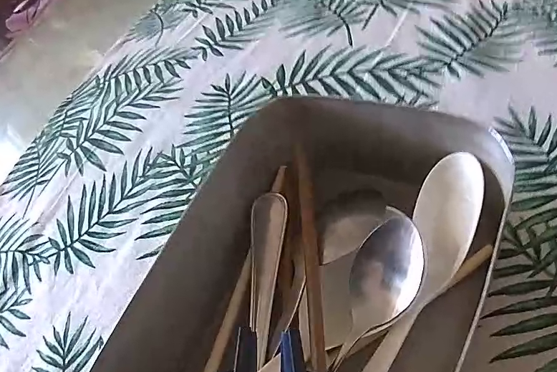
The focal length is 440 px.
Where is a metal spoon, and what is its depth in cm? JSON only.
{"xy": [384, 282], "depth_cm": 16.8}
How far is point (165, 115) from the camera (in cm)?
32.0
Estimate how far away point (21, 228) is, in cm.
31.6
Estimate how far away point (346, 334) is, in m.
0.172
